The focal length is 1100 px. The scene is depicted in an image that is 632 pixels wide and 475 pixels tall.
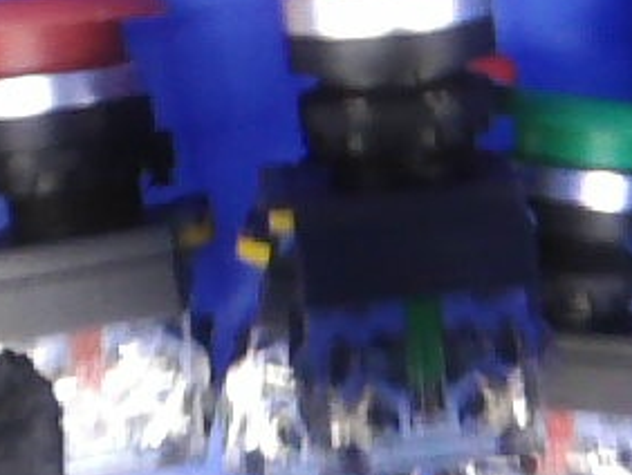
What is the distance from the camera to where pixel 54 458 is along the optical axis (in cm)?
10.5

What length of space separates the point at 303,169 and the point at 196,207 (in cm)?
3.2

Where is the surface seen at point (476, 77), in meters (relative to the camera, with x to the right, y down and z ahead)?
(0.023, -0.023, 0.153)

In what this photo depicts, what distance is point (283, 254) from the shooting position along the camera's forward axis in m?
0.174

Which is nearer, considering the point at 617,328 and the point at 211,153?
the point at 617,328

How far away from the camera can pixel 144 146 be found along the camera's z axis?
0.185 metres

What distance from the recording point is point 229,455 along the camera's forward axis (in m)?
0.187

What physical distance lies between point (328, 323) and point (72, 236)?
50 mm

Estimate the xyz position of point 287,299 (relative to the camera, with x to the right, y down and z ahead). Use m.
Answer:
(-0.004, 0.010, 0.179)

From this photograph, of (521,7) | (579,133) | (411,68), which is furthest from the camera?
(521,7)

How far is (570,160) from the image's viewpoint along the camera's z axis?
0.181 metres

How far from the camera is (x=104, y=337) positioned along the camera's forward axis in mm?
183

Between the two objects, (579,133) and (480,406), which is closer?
(480,406)

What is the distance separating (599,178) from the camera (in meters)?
0.180

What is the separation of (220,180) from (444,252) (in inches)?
2.74

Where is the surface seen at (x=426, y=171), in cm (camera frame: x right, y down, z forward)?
(1.6, -0.9, 15.3)

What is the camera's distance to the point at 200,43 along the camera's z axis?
8.16 inches

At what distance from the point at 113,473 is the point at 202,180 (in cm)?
5.6

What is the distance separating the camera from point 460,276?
0.152 m

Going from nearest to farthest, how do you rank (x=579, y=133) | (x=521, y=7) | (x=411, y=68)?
(x=411, y=68)
(x=579, y=133)
(x=521, y=7)

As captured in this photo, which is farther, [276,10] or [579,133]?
[276,10]

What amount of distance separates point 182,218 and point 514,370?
6.2 centimetres
